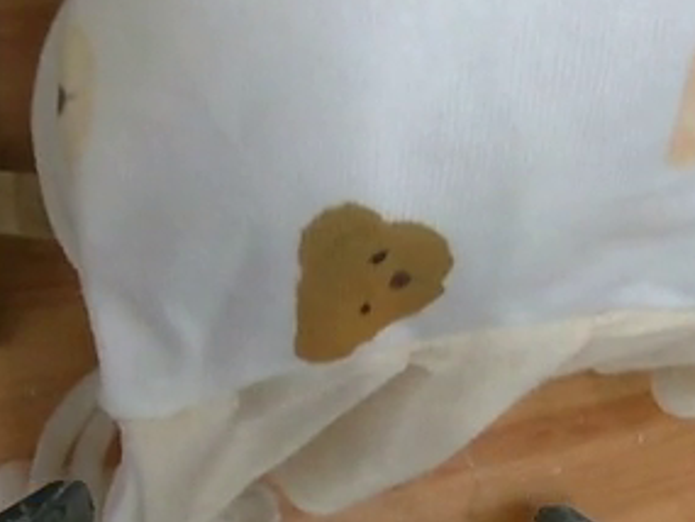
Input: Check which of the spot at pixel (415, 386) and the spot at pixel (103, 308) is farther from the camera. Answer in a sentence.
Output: The spot at pixel (415, 386) sits farther back.
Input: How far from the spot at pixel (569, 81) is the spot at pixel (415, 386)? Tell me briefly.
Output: Somewhere around 7.6 cm.
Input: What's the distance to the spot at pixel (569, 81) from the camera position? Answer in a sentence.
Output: That's 17.2 cm.
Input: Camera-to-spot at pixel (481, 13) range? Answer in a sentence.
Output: That's 16.7 cm.
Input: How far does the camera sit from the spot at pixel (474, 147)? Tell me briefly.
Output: Close to 17.2 cm.
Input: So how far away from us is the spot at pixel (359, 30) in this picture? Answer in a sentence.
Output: I'd estimate 16.5 cm.
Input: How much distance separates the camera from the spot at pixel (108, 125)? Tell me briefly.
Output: Roughly 17.5 cm from the viewpoint.
